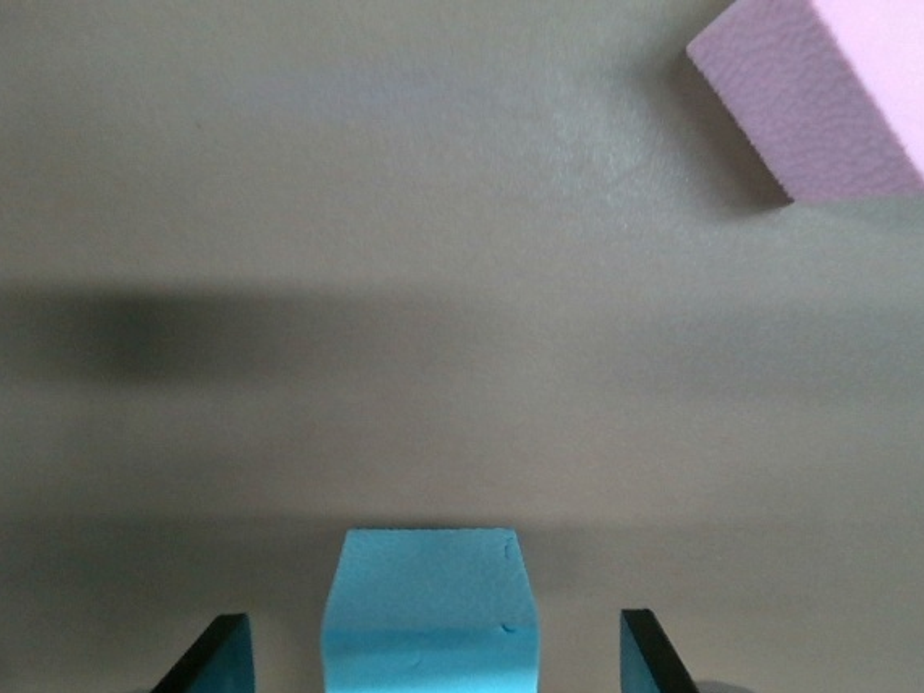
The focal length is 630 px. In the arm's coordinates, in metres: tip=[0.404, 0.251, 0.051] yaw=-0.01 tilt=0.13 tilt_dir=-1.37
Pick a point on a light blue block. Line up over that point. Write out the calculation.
Light blue block: pixel (431, 638)
Going straight down, the gripper lands at: (438, 619)
Offset right in the picture ~ -0.002 m
Offset up in the picture ~ 0.000 m
Picture right, in the arm's axes = (cos(yaw), sin(yaw)) = (cos(-0.01), sin(-0.01)) = (1.000, -0.010)
Picture up, in the arm's axes = (-sin(yaw), cos(yaw)) = (0.010, 1.000)
Move = offset right * picture right + offset up * picture up = -0.002 * (1.000, -0.010) + 0.000 * (0.010, 1.000) = (-0.002, 0.000) m
Goal = tip + move = (0.404, 0.251) + (-0.002, 0.000) = (0.402, 0.251) m
Distance to move = sqrt((-0.002)**2 + 0.000**2) = 0.002 m
Lined up before moving (within 0.02 m)? 0.002 < 0.02, so yes
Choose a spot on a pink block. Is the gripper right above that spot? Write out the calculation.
Pink block: pixel (861, 97)
Going straight down, the gripper lands at: (438, 619)
Offset right in the picture ~ 0.092 m
Offset up in the picture ~ 0.126 m
Picture right, in the arm's axes = (cos(yaw), sin(yaw)) = (cos(-0.01), sin(-0.01)) = (1.000, -0.010)
Picture up, in the arm's axes = (-sin(yaw), cos(yaw)) = (0.010, 1.000)
Move = offset right * picture right + offset up * picture up = 0.092 * (1.000, -0.010) + 0.126 * (0.010, 1.000) = (0.093, 0.125) m
Goal = tip + move = (0.404, 0.251) + (0.093, 0.125) = (0.497, 0.376) m
Distance to move = sqrt(0.093**2 + 0.125**2) = 0.156 m
Lined up (within 0.02 m)? 0.156 >= 0.02, so no
